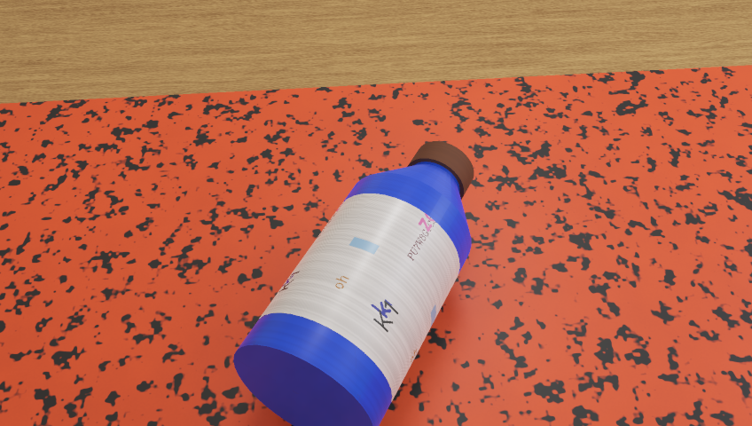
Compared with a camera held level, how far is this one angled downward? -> 48°.
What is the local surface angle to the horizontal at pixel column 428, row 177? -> 34°.
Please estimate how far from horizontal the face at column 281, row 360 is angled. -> 90°.
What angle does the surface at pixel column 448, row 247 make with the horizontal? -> 58°.
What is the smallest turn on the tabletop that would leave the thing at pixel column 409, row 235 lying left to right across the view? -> 64°.
